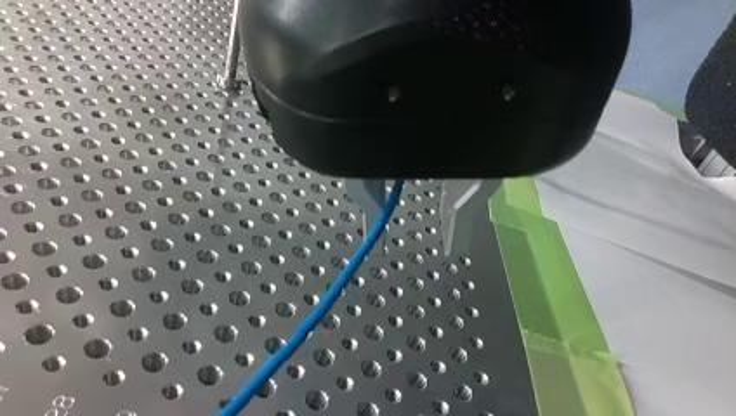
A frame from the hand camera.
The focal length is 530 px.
Depth-wise, which is further back, the point at (703, 118) or the point at (273, 331)? Use a full sentence.
Answer:
Seen from the camera, of the point at (703, 118) and the point at (273, 331) the further one is the point at (703, 118).
In this picture, how far from the camera is the point at (610, 130)? Use a full sentence.
Answer:
From the lens, the point at (610, 130) is about 59.4 cm away.
Tell me the distance from the viewpoint to the point at (542, 236). Use a full sentence.
Answer:
The z-distance from the camera to the point at (542, 236) is 34.4 cm.
The point at (368, 319) closer than 50 cm to the lens? Reply YES or NO.
Answer:
YES.
What's the camera's distance to the point at (141, 217)? Use a full sentence.
Answer:
The z-distance from the camera to the point at (141, 217) is 24.6 cm.
